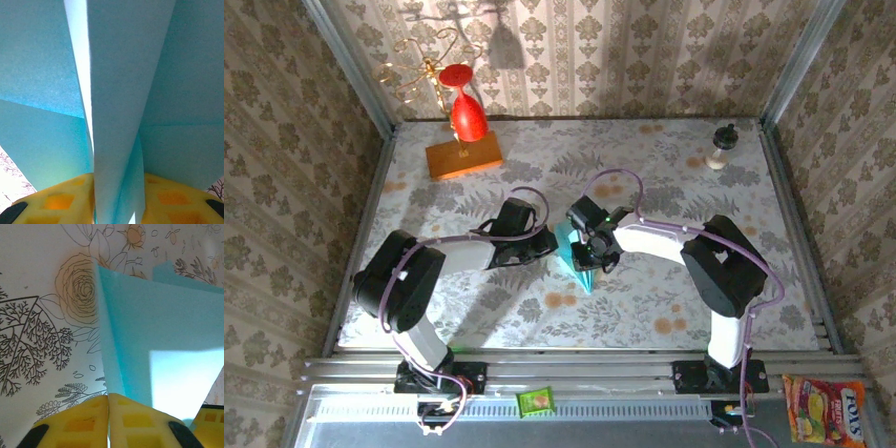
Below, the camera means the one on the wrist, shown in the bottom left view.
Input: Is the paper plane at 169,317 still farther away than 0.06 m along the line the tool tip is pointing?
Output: No
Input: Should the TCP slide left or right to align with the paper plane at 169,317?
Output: Right
